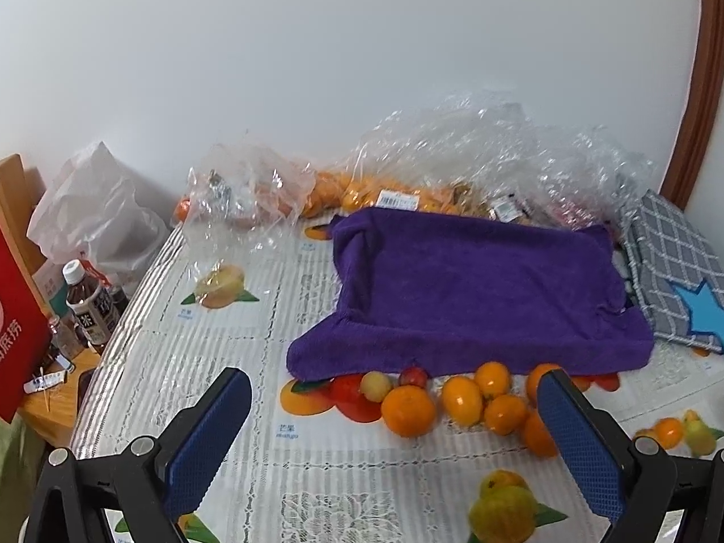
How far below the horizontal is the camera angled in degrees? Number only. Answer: 39
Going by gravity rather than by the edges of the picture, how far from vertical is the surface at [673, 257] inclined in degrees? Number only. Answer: 70
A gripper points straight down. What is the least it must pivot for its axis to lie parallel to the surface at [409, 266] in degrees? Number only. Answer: 89
